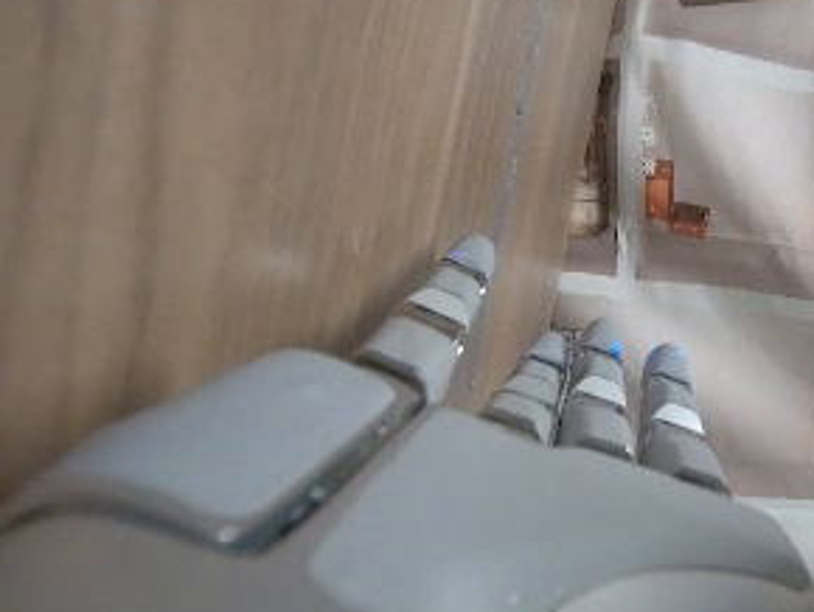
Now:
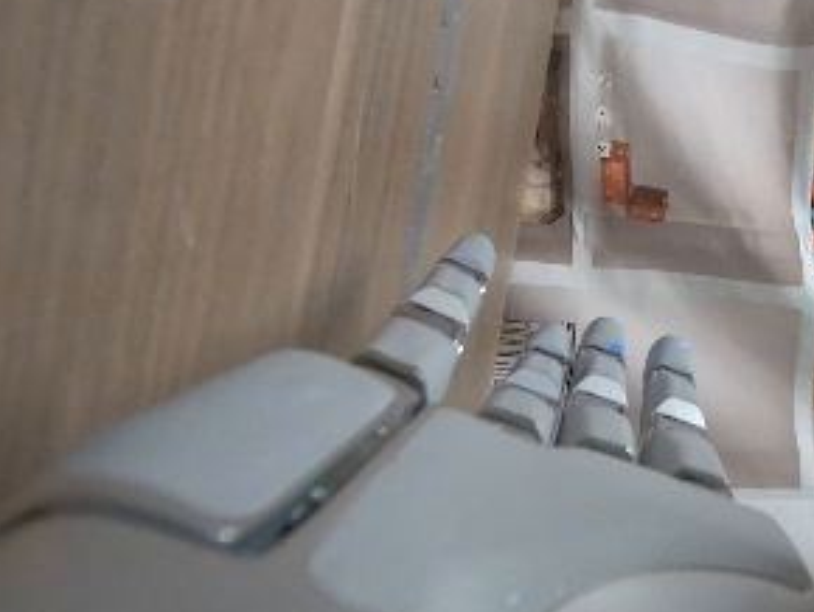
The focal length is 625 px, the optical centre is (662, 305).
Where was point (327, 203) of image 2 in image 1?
[438, 218]
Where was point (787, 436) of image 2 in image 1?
out of view
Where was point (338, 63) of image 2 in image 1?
[454, 97]
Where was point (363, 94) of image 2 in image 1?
[468, 122]
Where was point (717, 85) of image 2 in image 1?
[758, 108]
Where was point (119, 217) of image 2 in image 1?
[318, 229]
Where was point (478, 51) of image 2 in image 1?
[548, 80]
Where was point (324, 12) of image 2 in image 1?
[449, 56]
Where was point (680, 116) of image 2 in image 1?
[722, 137]
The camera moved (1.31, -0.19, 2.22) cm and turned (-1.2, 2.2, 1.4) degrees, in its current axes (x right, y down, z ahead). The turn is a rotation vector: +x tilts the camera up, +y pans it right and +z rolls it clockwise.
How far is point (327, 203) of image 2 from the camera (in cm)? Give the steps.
Match in image 1: (438, 218)
Lens distortion: small
With the camera's turn undone = (438, 218) rotated by (1.2, -2.2, -1.4) degrees = (408, 209)
Disparity in x = 408 - 327 = 81 px
Pixels from centre = 408 - 662 = -254 px
Depth = (focal length · move right - pixels from centre · move ahead) / disparity = (625 · 1.31 - (-254) · 2.22) / 81 = (818.75 - (-563.88)) / 81 = 1382.63 / 81 = 17.1 cm
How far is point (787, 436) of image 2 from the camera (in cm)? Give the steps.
Match in image 1: out of view, so can't triangulate
Depth by eye ≈ 55.9 cm
